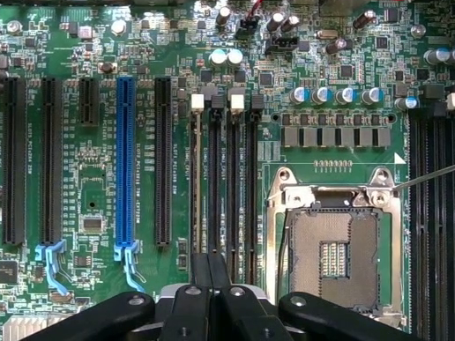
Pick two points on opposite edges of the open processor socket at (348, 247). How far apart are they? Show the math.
Physical span ≈ 7.7 cm
Edge pixels: (266, 247), (401, 247)
Span in the image = 401 - 266 = 135 px
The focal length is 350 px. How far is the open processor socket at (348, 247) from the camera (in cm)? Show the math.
Distance = focal length · physical span / span in the image = 350 · 7.7 / 135 = 20.0 cm
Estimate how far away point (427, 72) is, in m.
0.20
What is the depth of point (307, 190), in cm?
19.4
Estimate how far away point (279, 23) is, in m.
0.19
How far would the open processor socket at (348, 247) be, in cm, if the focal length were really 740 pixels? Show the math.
Distance = focal length · physical span / span in the image = 740 · 7.7 / 135 = 42.2 cm
